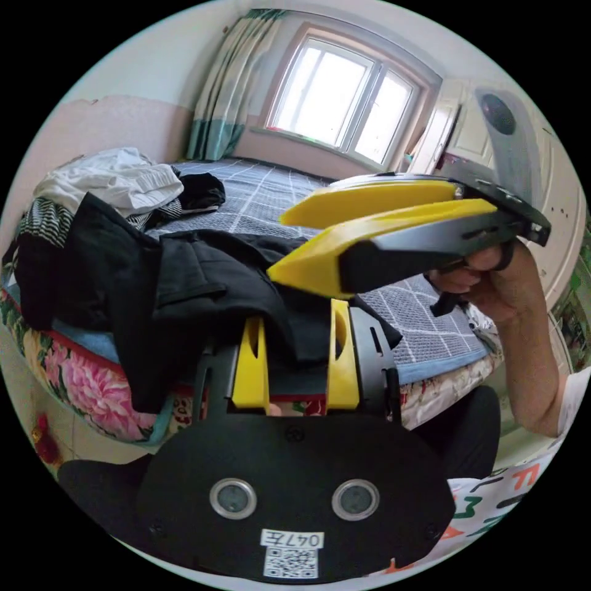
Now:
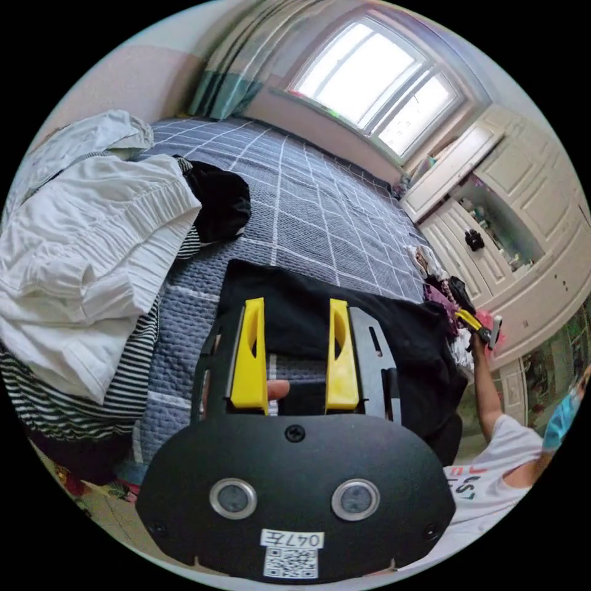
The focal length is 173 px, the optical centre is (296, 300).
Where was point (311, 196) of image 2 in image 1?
[287, 196]
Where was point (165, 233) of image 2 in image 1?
[157, 193]
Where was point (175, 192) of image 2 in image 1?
[165, 174]
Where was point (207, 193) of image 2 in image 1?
[190, 185]
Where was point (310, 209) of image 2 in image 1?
[283, 203]
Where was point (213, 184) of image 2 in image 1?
[195, 180]
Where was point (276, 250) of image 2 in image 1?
[240, 216]
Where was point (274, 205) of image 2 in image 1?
[248, 199]
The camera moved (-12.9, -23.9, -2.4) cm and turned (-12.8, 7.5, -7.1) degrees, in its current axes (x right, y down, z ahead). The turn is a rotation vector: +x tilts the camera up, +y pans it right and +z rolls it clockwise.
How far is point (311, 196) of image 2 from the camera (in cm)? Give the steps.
Same point in image 1: (287, 196)
Lens distortion: too large to triangulate
Depth ≈ 64.9 cm
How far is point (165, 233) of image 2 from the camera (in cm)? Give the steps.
Same point in image 1: (157, 193)
Lens distortion: too large to triangulate
Depth ≈ 18.5 cm
